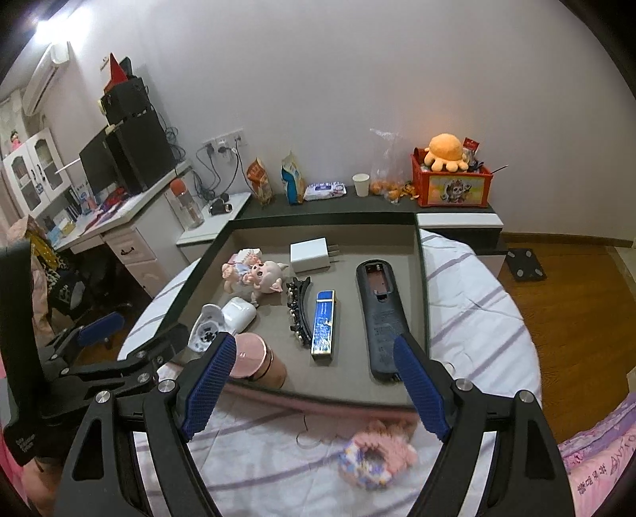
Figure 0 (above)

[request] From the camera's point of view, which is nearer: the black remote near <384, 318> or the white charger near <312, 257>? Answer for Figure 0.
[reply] the black remote
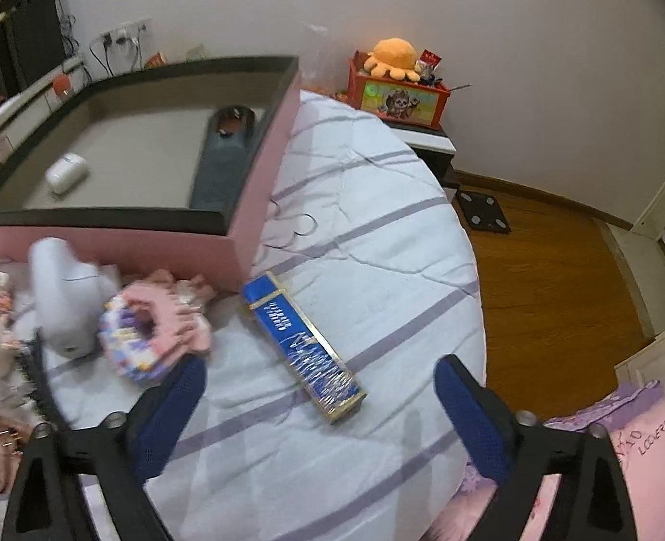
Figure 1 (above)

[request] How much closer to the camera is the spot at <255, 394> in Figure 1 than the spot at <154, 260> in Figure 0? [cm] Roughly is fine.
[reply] 83 cm
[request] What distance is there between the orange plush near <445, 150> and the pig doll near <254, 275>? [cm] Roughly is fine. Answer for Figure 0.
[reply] ~89 cm
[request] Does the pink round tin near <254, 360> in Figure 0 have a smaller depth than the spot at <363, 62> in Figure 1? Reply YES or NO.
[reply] YES
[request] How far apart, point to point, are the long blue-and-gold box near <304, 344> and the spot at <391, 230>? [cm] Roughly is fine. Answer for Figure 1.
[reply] ~10 cm
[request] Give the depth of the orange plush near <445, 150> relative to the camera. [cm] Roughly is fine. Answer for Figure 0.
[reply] ~77 cm
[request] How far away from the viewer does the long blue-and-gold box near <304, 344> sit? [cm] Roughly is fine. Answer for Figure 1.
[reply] ~13 cm
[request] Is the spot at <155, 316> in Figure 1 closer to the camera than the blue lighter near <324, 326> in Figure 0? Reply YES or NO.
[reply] YES
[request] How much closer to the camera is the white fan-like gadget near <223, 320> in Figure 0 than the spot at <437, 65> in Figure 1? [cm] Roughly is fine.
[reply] 63 cm
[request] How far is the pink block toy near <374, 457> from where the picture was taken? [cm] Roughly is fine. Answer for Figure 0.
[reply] ~15 cm
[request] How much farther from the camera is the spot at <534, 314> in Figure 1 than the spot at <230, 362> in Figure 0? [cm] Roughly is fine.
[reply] 94 cm
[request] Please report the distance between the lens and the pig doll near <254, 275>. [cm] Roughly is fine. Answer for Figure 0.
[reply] ~29 cm
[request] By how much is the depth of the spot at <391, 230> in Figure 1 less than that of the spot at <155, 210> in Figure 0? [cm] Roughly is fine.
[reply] 74 cm
